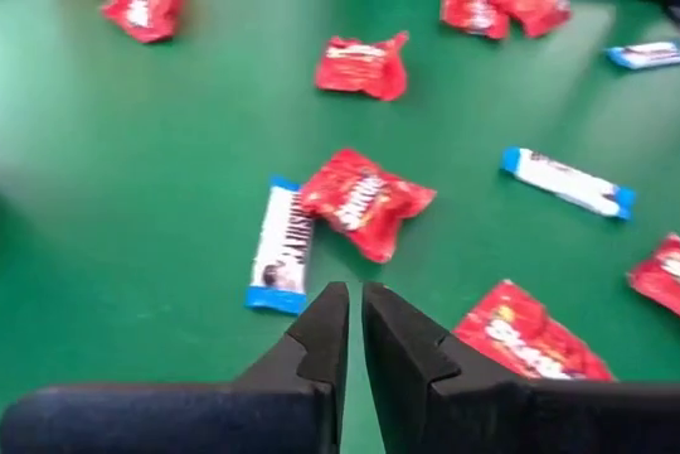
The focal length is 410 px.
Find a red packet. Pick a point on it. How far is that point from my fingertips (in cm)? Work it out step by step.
Where the fingertips would meet: at (359, 302), depth ≈ 11.0 cm
Red packet: at (359, 196), depth ≈ 26.3 cm
Ahead = object depth - fingertip depth = 26.3 - 11.0 = 15.3 cm
Right of the fingertips ≈ 1.4 cm
Down from the fingertips ≈ -4.1 cm
Total distance = √(ahead² + right² + down²) = √(15.3² + 1.4² + (-4.1)²) = 15.9 cm
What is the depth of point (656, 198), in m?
0.31
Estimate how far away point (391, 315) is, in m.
0.08
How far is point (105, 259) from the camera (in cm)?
23.8
